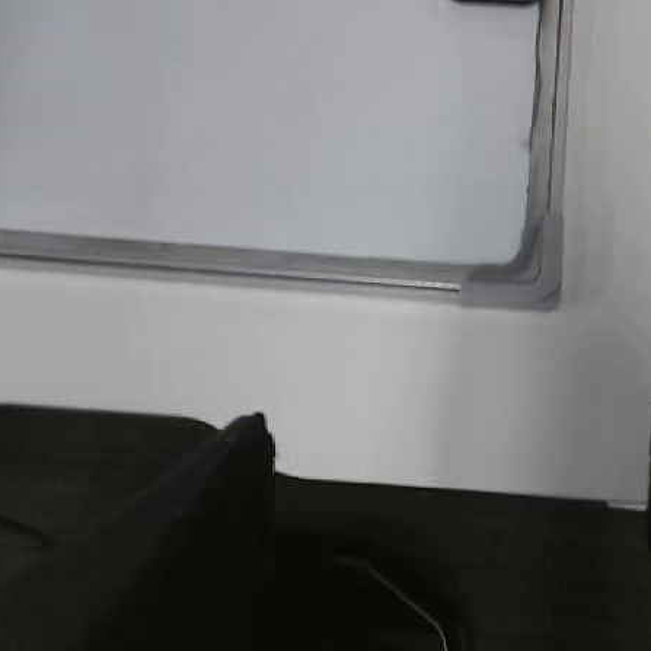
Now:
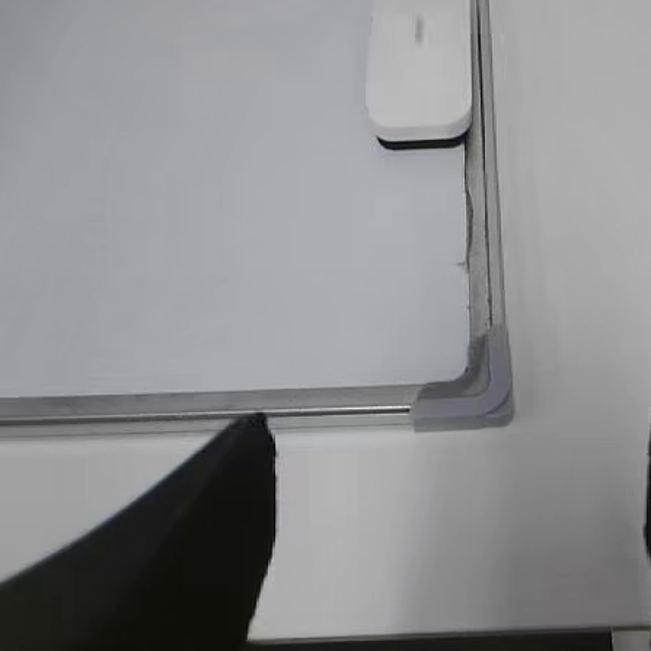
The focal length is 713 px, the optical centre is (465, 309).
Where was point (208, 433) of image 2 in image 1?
[269, 288]
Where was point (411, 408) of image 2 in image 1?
[460, 288]
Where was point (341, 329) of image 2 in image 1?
[398, 200]
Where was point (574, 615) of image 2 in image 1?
[591, 489]
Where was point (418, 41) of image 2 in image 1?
out of view
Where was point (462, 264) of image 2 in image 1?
[524, 142]
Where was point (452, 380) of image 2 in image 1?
[503, 264]
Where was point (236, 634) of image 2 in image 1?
on the gripper
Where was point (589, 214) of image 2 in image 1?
out of view
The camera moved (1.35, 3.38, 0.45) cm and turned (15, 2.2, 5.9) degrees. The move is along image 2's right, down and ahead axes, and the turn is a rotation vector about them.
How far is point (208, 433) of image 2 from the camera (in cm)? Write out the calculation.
In image 1: (269, 288)
Lens distortion: small
Corrected for the turn = (269, 288) rotated by (-15, -2.2, -5.9) degrees = (241, 501)
Shift in y = 501 − 433 = 68 px
Pixels from centre = 501 − 309 = 192 px
Depth = (focal length × move down − pixels from centre × move ahead) ÷ shift = (713 × 3.38 − 192 × 0.45) ÷ 68 = (2409.94 − 86.4) ÷ 68 = 2323.54 ÷ 68 = 34.2 cm
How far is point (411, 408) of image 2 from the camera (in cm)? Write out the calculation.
In image 1: (460, 288)
Lens distortion: small
Corrected for the turn = (460, 288) rotated by (-15, -2.2, -5.9) degrees = (440, 480)
Shift in y = 480 − 408 = 72 px
Pixels from centre = 480 − 309 = 171 px
Depth = (focal length × move down − pixels from centre × move ahead) ÷ shift = (713 × 3.38 − 171 × 0.45) ÷ 72 = (2409.94 − 76.95) ÷ 72 = 2332.99 ÷ 72 = 32.4 cm
